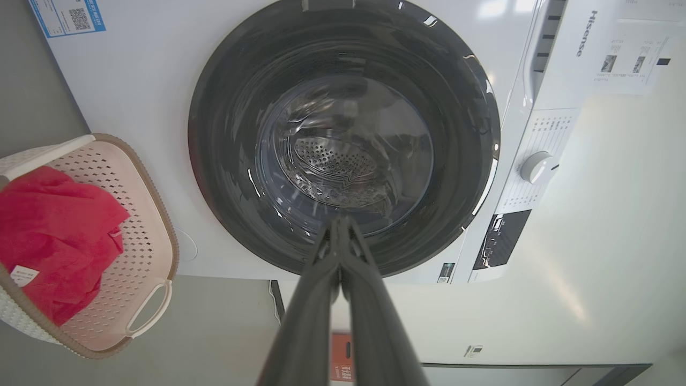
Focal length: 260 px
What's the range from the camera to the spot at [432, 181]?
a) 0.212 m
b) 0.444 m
b) 0.444 m
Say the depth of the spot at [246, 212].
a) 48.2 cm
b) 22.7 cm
a) 48.2 cm
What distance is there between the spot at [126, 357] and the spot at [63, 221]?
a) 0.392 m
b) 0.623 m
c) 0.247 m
a) 0.392 m
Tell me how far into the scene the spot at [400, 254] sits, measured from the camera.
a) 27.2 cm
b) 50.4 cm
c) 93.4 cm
b) 50.4 cm
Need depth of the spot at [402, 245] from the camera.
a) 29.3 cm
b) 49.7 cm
b) 49.7 cm
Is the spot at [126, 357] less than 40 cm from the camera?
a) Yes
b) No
b) No
